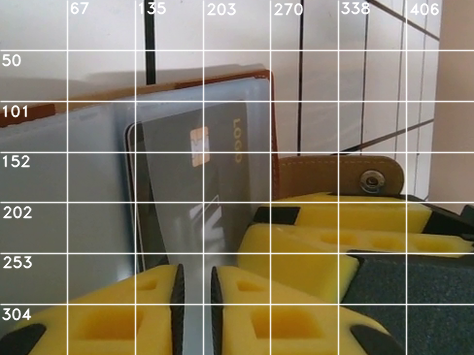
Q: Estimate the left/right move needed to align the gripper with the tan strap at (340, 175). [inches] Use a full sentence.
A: The side offset from the fingertips to the tan strap at (340, 175) works out to 2.4 inches right.
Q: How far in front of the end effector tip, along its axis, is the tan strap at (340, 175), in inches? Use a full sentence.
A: The forward offset of the tan strap at (340, 175) from the gripper's fingertips along the gripper's pointing direction is 2.9 inches.
